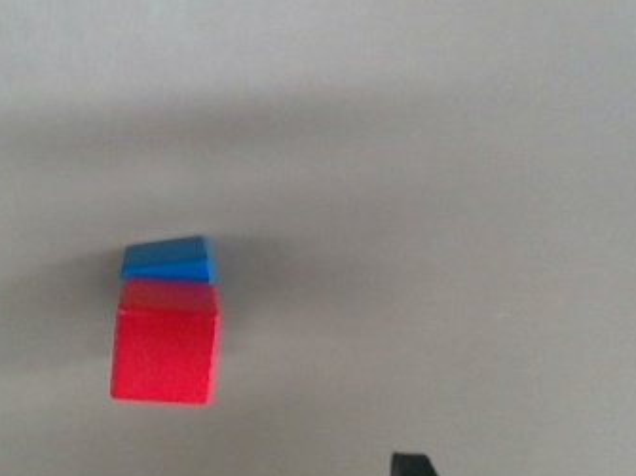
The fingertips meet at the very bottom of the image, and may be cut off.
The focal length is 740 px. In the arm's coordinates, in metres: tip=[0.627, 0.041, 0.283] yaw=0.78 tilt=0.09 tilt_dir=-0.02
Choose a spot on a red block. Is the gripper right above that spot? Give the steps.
Red block: at (168, 321)
Spot straight below the gripper: (174, 214)
Error right in the picture ≈ -0.004 m
Error up in the picture ≈ -0.033 m
Picture right, in the arm's axes = (cos(yaw), sin(yaw)) = (cos(0.78), sin(0.78)) = (0.711, 0.703)
Picture up, in the arm's axes = (-sin(yaw), cos(yaw)) = (-0.703, 0.711)
Move = error right × picture right + error up × picture up = -0.004 × (0.711, 0.703) + (-0.033) × (-0.703, 0.711) = (0.020, -0.026) m
New position = tip + move = (0.627, 0.041) + (0.020, -0.026) = (0.647, 0.015) m
Length of the move = √(0.020² + (-0.026)²) = 0.033 m
Lined up (within 0.02 m)? 0.033 ≥ 0.02, so no
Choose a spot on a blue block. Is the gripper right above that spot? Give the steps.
Blue block: at (179, 258)
Spot straight below the gripper: (174, 214)
Error right in the picture ≈ 0.002 m
Error up in the picture ≈ -0.018 m
Picture right, in the arm's axes = (cos(yaw), sin(yaw)) = (cos(0.78), sin(0.78)) = (0.711, 0.703)
Picture up, in the arm's axes = (-sin(yaw), cos(yaw)) = (-0.703, 0.711)
Move = error right × picture right + error up × picture up = 0.002 × (0.711, 0.703) + (-0.018) × (-0.703, 0.711) = (0.014, -0.011) m
New position = tip + move = (0.627, 0.041) + (0.014, -0.011) = (0.641, 0.030) m
Length of the move = √(0.014² + (-0.011)²) = 0.018 m
Lined up (within 0.02 m)? 0.018 < 0.02, so yes
